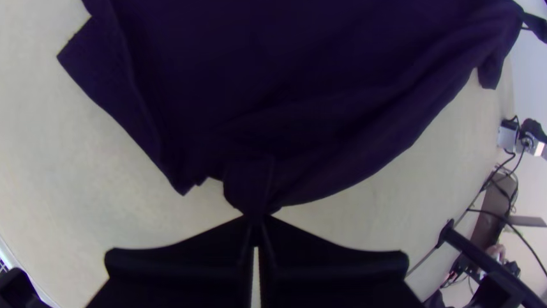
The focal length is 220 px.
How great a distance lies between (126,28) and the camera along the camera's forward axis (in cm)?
10.3

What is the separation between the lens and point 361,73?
0.531 feet

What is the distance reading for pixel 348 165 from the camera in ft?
0.559

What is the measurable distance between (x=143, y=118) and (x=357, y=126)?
158 millimetres

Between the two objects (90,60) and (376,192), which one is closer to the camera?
(90,60)

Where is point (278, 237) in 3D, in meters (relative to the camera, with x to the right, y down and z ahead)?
(0.002, 0.026, 0.066)

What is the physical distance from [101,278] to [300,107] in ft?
0.783

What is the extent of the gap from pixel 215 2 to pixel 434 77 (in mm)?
223

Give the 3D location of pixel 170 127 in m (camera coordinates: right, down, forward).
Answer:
(-0.067, -0.018, 0.132)

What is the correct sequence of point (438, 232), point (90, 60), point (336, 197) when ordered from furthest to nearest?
point (438, 232)
point (336, 197)
point (90, 60)

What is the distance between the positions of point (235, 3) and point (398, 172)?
0.703ft

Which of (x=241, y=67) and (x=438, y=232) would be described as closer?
(x=241, y=67)

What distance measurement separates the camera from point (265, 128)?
147mm

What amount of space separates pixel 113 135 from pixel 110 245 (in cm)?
9.6

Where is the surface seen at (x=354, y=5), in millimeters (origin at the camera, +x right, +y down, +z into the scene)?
(70, -122, 143)

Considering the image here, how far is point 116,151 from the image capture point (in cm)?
12.2

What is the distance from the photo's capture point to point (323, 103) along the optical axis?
15.4 cm

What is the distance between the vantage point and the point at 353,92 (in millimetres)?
161

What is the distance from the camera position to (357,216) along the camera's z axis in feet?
0.667

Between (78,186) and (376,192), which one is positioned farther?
(376,192)

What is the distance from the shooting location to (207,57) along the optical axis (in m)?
0.127

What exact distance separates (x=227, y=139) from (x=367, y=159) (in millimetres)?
117

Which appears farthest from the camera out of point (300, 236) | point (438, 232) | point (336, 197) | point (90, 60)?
point (438, 232)
